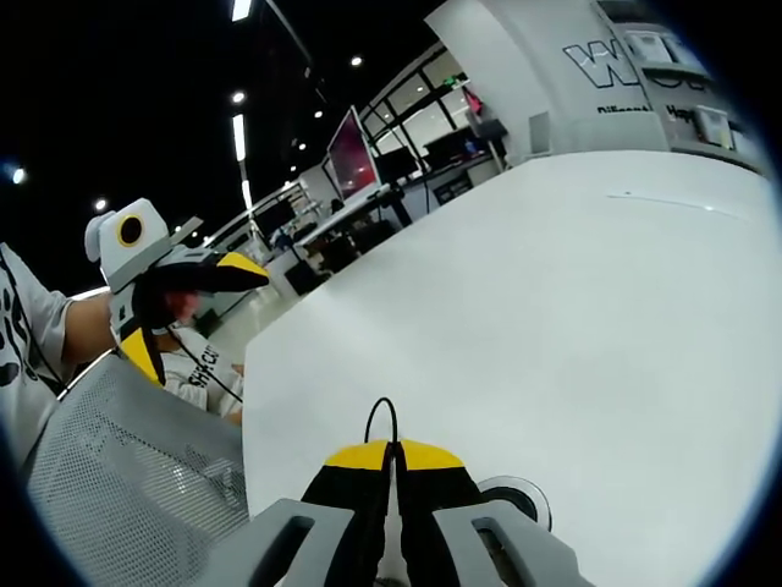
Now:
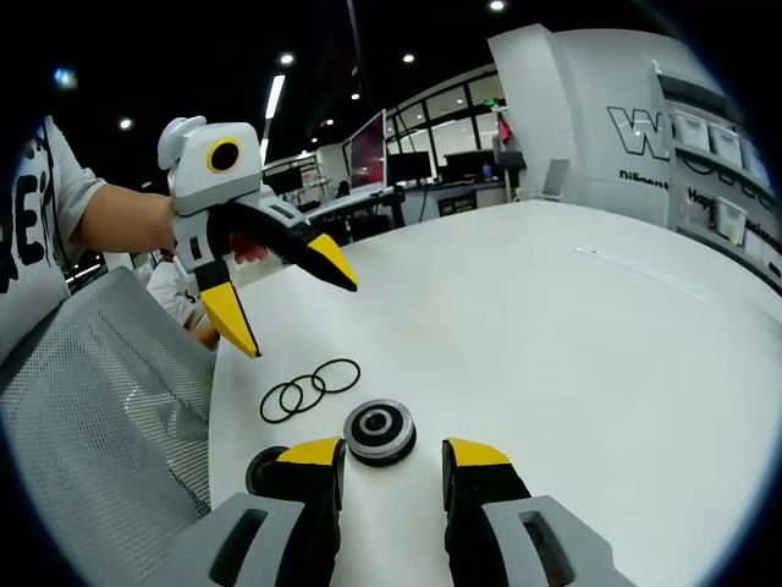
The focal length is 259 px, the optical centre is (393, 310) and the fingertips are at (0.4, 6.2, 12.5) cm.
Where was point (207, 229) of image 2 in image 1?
[132, 296]
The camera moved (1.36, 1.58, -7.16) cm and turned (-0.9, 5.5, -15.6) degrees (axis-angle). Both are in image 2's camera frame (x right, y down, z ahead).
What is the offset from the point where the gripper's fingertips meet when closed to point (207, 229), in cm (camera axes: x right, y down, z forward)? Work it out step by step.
In image 1: (132, 296)
Lens distortion: too large to triangulate
Depth by eye ≈ 14.6 cm
Right of the camera ≈ -13.6 cm
Down from the camera ≈ -6.0 cm
From the fingertips = (right, down, depth) - fingertips = (-13.6, -6.0, 14.6) - (0.4, 6.2, 12.5) = (-14.0, -12.2, 2.1) cm
Would closing now pinch that exact spot? no
